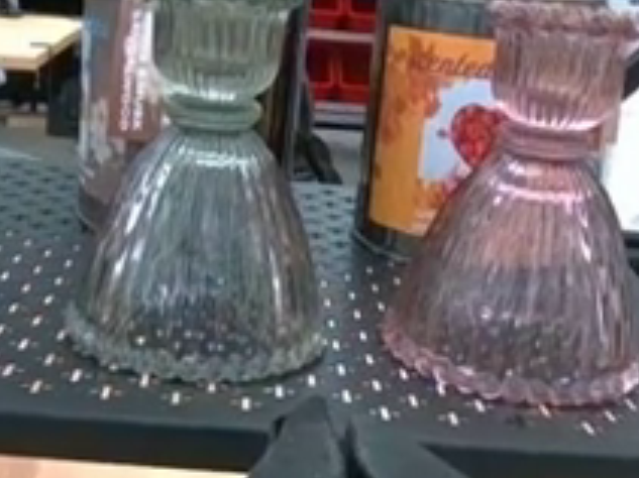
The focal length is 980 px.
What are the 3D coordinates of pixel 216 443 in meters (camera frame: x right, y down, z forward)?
(-0.023, 0.044, 0.208)

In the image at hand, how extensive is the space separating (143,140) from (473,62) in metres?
0.105

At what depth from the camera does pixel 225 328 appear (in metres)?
0.227

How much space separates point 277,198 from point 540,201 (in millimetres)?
62

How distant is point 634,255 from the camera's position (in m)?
0.773

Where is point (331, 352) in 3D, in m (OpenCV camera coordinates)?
(0.003, 0.029, 0.249)

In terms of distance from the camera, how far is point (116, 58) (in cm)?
31.0

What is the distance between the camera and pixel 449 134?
12.45 inches

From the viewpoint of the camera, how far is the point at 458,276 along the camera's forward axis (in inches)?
9.55

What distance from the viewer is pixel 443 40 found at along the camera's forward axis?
0.311m

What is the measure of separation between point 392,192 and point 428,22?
2.19 inches

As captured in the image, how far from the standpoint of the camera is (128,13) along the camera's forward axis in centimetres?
30.3

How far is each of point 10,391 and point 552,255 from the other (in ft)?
0.421

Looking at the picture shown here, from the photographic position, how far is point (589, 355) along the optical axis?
0.234 metres

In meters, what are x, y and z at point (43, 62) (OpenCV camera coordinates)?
(-0.559, -0.356, 1.970)

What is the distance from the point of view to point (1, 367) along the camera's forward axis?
0.223m

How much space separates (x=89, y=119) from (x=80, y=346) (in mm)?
114
